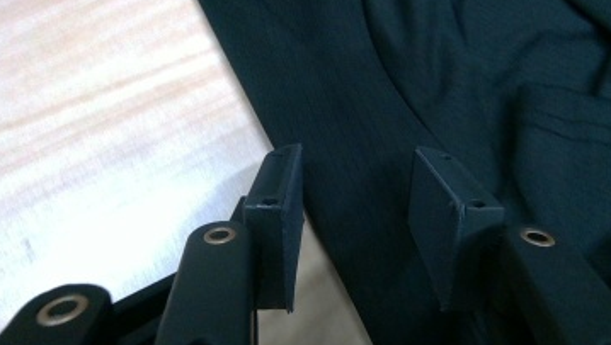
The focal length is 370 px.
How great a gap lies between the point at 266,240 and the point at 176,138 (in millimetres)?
61

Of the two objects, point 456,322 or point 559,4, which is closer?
point 456,322

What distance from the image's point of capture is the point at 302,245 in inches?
3.76

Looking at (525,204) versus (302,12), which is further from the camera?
(302,12)

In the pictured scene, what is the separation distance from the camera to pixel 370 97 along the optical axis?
0.360 ft

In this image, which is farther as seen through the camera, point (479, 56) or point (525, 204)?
point (479, 56)

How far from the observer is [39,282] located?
0.336 ft

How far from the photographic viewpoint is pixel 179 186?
11.3 centimetres

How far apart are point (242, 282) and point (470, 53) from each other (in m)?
0.106

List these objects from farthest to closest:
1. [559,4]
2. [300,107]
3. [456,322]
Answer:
[559,4], [300,107], [456,322]

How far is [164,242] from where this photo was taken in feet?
0.350

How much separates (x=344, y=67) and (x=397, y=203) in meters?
0.046

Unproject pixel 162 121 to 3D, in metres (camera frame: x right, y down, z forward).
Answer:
(-0.045, -0.016, 0.120)

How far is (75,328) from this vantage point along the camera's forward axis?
2.07 inches

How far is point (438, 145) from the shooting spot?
10.3cm

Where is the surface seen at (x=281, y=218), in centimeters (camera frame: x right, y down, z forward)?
(-0.4, 0.9, 7.1)

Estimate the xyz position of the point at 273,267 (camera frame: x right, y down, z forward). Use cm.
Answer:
(-0.6, 1.9, 7.4)

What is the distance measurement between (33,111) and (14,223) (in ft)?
0.120

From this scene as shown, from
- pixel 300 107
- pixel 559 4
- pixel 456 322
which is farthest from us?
pixel 559 4

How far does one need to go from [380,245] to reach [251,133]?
0.054 m

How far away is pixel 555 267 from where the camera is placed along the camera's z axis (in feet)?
0.191

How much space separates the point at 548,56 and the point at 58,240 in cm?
16.5

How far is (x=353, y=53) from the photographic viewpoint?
117mm
